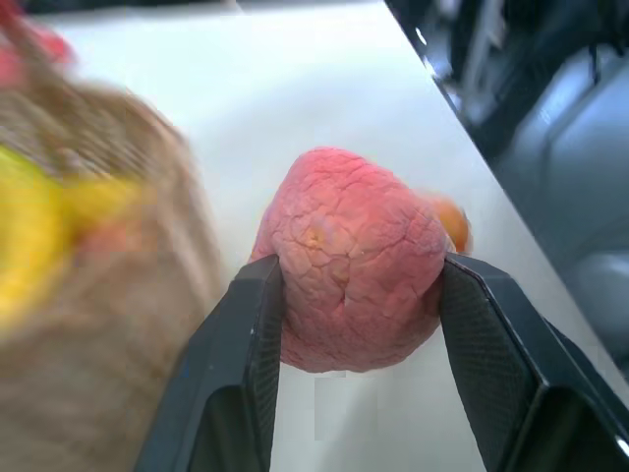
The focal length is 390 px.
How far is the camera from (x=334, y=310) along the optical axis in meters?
0.087

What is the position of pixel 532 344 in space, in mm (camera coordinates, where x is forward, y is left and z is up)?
(62, -35, -17)

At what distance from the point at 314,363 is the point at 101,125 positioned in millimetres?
213

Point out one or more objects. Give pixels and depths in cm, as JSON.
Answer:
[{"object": "small round pink peach", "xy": [353, 258], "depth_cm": 8.3}]

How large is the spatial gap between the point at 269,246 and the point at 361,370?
0.127 feet

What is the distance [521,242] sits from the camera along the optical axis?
9.82 inches

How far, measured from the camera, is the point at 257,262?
0.293 ft

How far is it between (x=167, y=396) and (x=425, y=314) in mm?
58

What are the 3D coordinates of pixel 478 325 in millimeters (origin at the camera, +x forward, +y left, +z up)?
(73, -31, -17)

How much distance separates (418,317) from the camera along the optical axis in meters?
0.089

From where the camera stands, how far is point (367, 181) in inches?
3.53

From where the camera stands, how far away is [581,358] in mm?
61

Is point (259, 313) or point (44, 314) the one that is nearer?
point (259, 313)

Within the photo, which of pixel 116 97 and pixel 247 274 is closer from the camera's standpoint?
pixel 247 274

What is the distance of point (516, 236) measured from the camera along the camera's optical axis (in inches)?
9.95

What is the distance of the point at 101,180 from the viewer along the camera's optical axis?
0.244 meters

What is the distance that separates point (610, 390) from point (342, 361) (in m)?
0.053

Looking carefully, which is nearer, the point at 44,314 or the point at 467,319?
the point at 467,319
